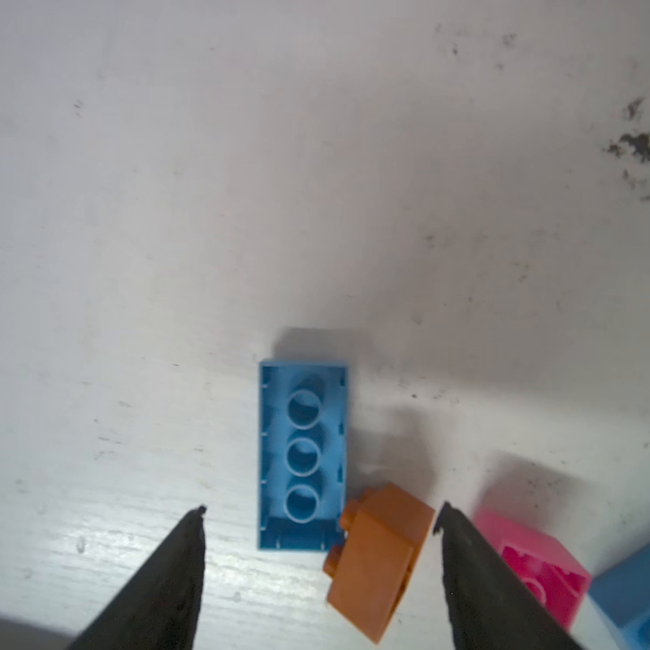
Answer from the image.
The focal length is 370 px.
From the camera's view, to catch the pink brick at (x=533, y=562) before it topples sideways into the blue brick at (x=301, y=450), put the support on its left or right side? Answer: Left
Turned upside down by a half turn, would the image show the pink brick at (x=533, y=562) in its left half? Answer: Yes
